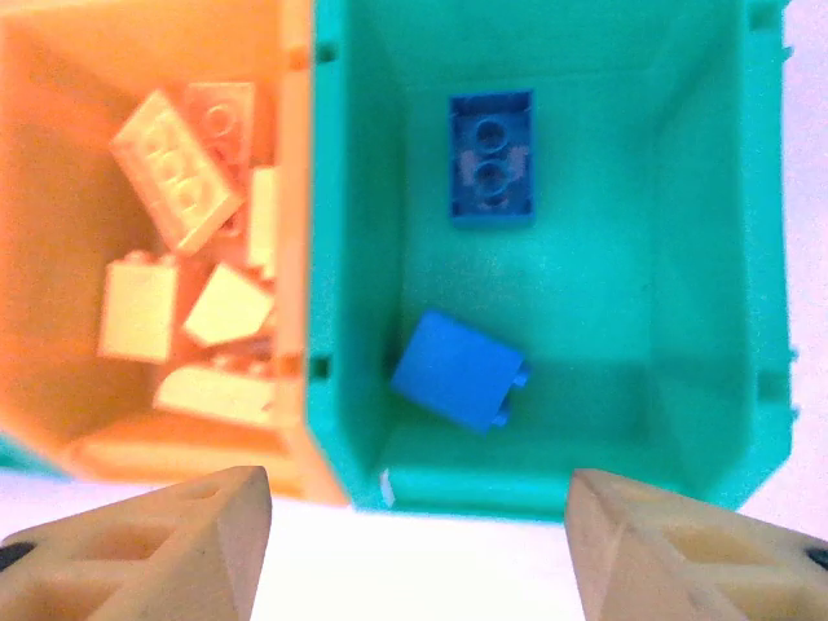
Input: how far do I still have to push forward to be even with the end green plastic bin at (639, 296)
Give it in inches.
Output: Around 4.3in
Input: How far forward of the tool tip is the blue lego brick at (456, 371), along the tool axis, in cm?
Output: Around 8.1cm
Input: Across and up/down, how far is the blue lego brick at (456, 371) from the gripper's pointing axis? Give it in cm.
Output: 1.3cm to the right; 2.7cm down
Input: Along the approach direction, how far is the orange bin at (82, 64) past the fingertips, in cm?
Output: Around 14.6cm
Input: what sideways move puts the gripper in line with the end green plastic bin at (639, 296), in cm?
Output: 8.6cm to the right
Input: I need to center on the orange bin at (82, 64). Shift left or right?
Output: Left
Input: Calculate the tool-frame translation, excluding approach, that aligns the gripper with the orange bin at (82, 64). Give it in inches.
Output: 5.1in to the left; 2.8in up
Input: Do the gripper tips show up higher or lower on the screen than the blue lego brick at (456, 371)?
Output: Lower
